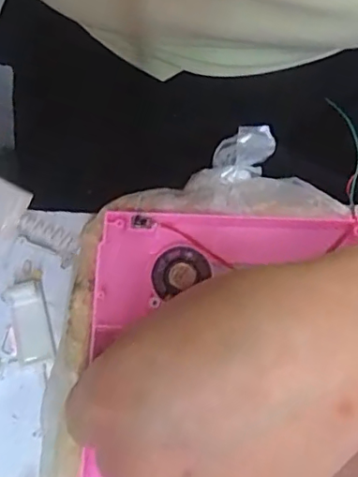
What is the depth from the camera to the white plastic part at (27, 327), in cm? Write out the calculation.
Edges: (23, 281), (38, 363)
True span across the view ≈ 4.3 cm
Span in pixels = √((38 - 23)² + (363 - 281)²) = 83 px
Focal length ≈ 560 px
Distance = focal length · true span / span in pixels = 560 · 4.3 / 83 = 29.0 cm
